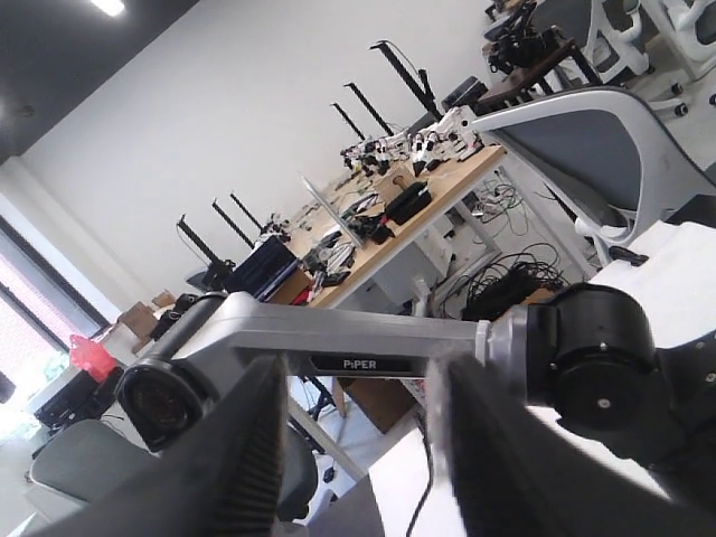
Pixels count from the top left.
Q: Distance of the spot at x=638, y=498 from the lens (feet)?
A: 0.2 feet
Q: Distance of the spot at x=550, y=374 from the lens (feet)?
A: 1.0 feet
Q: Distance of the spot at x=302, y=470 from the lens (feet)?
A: 5.7 feet
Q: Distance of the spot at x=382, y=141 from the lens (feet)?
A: 11.2 feet
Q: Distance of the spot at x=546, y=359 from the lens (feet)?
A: 1.0 feet
